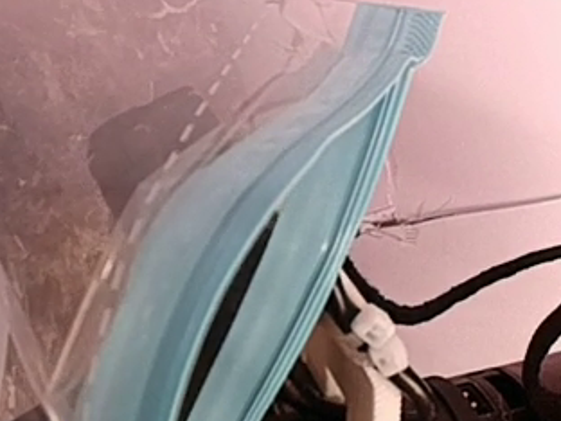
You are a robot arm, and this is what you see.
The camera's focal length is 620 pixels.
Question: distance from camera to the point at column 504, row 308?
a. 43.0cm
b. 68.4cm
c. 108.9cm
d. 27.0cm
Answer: b.

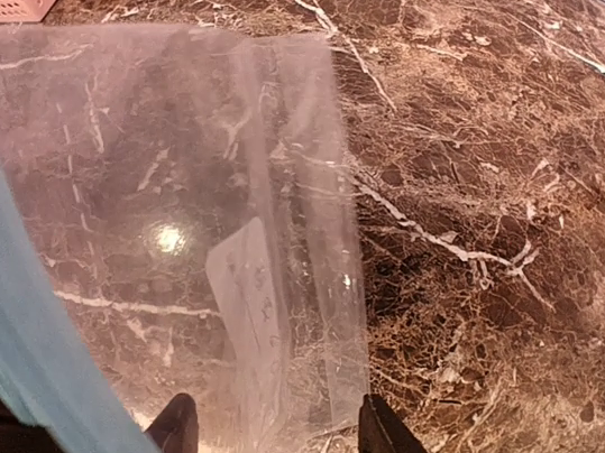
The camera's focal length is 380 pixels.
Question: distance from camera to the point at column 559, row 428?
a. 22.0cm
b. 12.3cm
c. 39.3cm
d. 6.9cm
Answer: a.

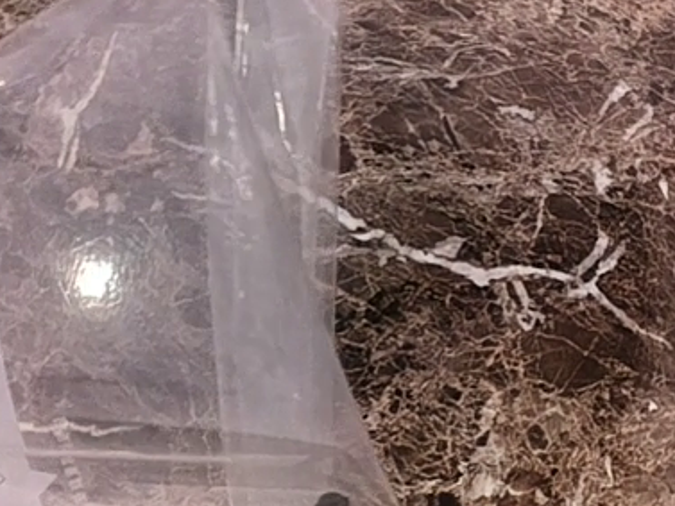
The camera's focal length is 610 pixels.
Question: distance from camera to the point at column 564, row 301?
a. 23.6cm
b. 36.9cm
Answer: a.

